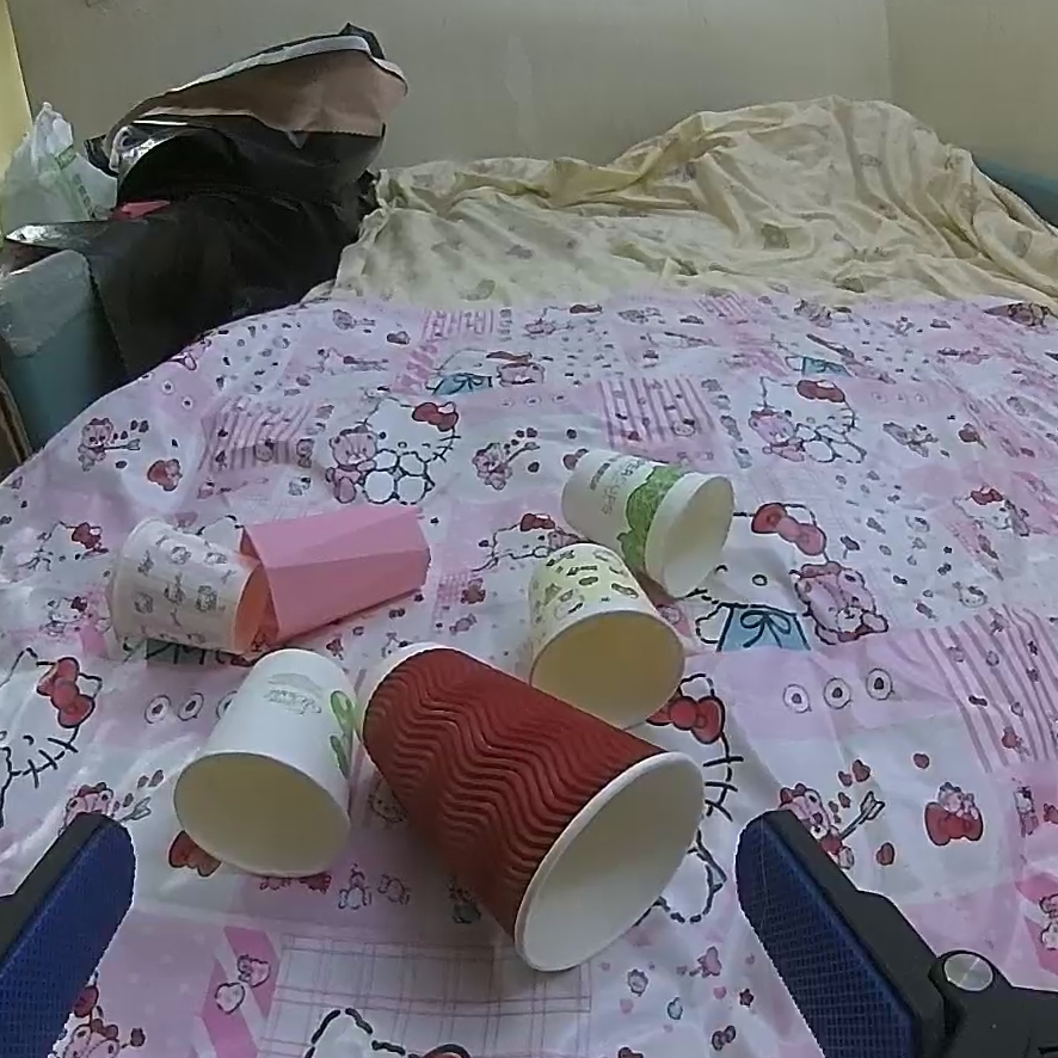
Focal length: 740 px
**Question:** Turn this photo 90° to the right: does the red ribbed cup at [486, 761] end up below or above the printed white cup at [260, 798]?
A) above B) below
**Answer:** B) below

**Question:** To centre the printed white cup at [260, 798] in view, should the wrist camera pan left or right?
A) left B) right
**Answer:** A) left

